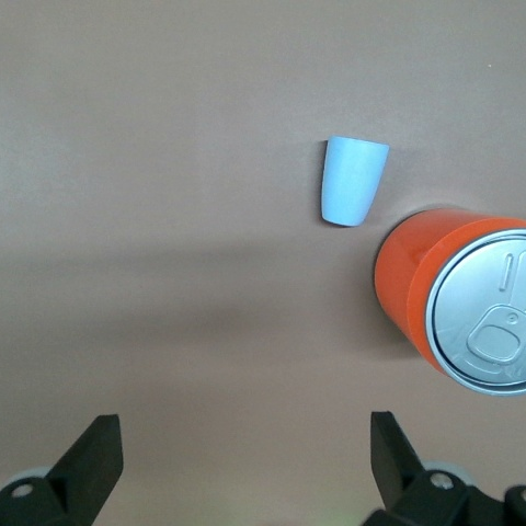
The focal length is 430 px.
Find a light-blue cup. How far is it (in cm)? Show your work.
Pixel: (355, 161)
Opposite edges: (344, 225), (359, 139)
Span in pixels = sqrt((359 - 344)**2 + (225 - 139)**2) = 87 px
True span ~ 11.2 cm
Distance = focal length * true span / span in pixels = 430 * 11.2 / 87 = 55.4 cm
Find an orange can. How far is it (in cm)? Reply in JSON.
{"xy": [494, 296], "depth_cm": 43.4}
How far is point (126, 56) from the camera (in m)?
0.561
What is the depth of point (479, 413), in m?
0.647
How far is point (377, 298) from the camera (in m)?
0.616
